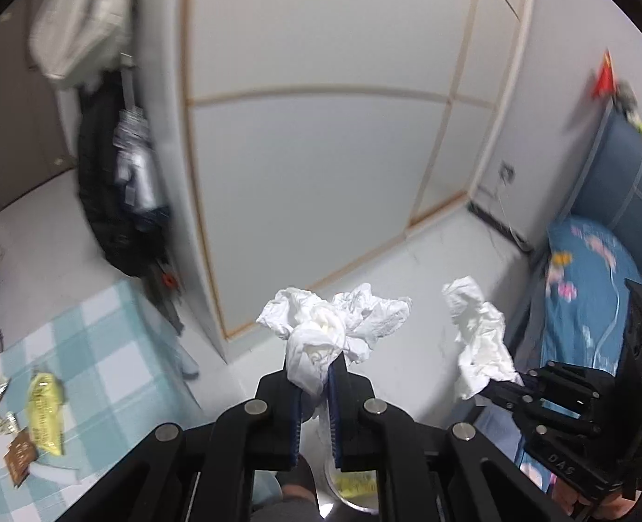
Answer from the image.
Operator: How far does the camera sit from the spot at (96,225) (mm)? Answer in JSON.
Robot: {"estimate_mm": 443}
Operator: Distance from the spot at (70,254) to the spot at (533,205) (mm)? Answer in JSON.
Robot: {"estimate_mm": 2328}
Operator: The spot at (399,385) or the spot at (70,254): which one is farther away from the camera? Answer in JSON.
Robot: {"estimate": "spot at (70,254)"}
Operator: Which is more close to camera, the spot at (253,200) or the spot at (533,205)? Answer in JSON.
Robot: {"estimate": "spot at (253,200)"}
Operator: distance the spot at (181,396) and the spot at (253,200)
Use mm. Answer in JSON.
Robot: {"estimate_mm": 327}
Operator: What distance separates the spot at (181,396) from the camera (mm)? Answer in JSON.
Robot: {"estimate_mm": 298}
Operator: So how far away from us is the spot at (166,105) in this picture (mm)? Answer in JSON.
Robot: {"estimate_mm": 292}
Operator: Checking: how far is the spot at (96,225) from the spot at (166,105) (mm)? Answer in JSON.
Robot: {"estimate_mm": 317}
